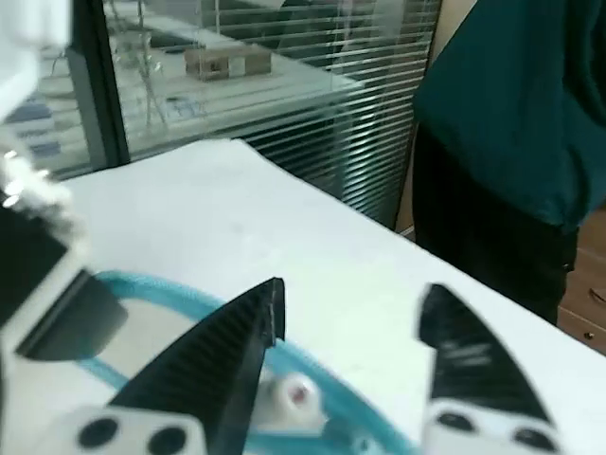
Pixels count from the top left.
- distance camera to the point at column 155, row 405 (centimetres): 7.9
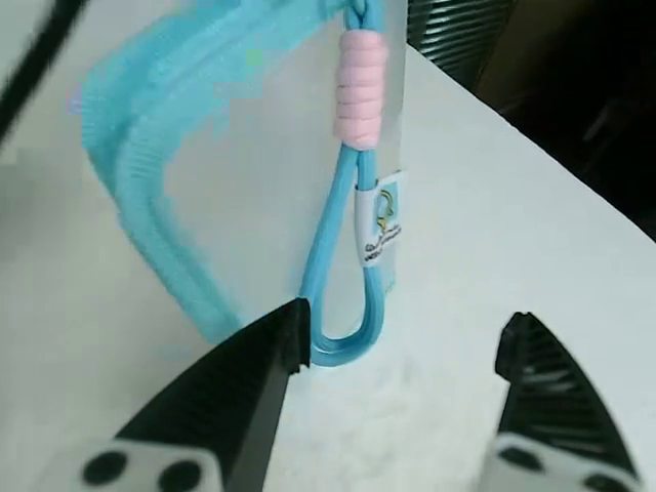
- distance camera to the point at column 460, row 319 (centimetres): 30.8
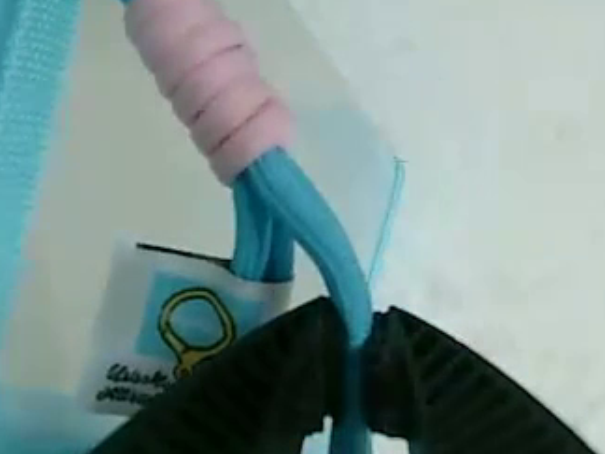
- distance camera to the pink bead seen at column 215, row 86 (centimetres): 12.7
